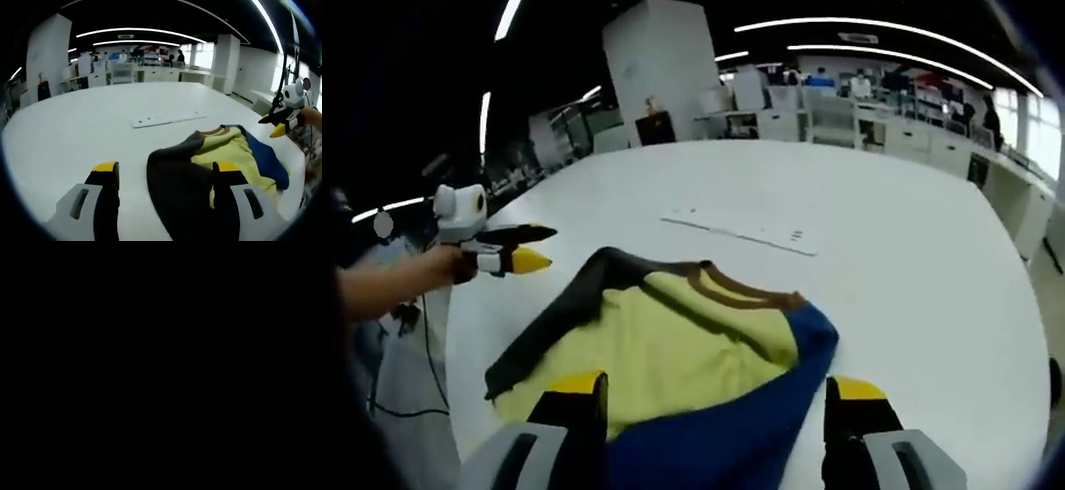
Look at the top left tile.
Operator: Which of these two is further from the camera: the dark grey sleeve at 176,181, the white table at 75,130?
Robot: white table
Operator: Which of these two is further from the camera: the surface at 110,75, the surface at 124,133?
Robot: surface at 110,75
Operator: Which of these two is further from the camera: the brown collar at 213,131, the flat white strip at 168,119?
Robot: flat white strip
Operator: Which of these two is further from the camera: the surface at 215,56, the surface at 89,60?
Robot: surface at 215,56
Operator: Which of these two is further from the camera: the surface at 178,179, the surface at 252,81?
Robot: surface at 252,81
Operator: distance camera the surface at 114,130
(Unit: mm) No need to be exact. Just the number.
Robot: 297
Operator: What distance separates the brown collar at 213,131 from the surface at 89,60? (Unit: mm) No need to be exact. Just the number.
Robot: 2331
